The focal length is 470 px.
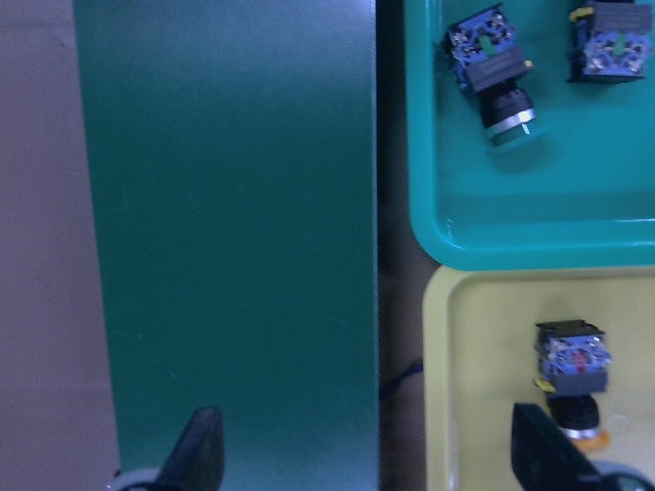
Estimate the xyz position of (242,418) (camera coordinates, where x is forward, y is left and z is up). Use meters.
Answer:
(0.263, 0.051, -0.098)

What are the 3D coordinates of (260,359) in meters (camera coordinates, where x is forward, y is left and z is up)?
(0.257, 0.040, -0.064)

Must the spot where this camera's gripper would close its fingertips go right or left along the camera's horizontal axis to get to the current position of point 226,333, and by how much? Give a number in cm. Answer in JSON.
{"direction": "left", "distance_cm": 6.8}

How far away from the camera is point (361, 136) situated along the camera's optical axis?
233mm

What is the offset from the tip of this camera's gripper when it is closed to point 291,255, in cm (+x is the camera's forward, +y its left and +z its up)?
(8.6, 3.3, 5.3)

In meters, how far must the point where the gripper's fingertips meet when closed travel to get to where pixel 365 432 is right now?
0.110

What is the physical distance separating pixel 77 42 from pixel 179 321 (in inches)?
5.89

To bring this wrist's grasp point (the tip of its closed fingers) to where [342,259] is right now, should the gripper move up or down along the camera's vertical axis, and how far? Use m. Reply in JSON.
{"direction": "up", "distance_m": 0.051}

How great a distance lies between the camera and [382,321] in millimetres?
323

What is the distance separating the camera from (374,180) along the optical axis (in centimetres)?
23.7

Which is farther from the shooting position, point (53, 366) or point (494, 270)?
point (53, 366)

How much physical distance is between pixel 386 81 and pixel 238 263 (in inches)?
5.79

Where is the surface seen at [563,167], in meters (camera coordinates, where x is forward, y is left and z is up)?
(0.296, -0.144, 0.047)

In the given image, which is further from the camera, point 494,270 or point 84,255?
point 84,255

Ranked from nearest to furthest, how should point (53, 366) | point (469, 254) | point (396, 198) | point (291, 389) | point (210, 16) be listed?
1. point (210, 16)
2. point (291, 389)
3. point (469, 254)
4. point (396, 198)
5. point (53, 366)

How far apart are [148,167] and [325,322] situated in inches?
4.79

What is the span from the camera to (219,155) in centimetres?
23.9

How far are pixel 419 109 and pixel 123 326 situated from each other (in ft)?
0.670

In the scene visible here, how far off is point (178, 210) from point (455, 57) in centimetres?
17.3

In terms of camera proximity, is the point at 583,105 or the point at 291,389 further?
the point at 583,105

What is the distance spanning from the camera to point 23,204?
32.3 centimetres

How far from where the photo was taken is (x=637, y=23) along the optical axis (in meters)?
0.254

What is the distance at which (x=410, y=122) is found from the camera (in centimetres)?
27.2

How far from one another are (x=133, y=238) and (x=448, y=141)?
194mm

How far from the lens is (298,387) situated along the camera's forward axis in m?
0.258

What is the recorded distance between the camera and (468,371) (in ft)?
1.061

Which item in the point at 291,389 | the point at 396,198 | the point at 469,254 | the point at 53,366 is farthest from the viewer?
the point at 53,366
